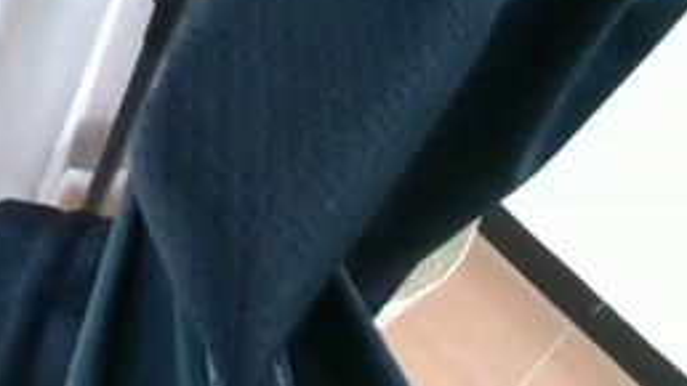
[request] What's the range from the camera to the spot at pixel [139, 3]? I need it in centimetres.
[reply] Estimated at 110.5 centimetres.
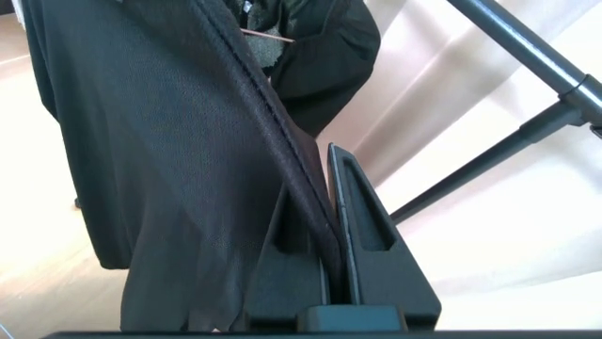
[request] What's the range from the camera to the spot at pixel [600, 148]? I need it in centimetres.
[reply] Estimated at 46.0 centimetres.
